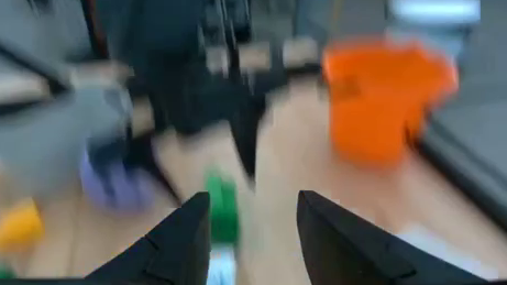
- left/right distance from the fingertips to the green block located at (220, 186)
- 8 millimetres left.
- How much more forward travel do the fingers need to be level with the green block located at (220, 186)?
- Approximately 305 millimetres.
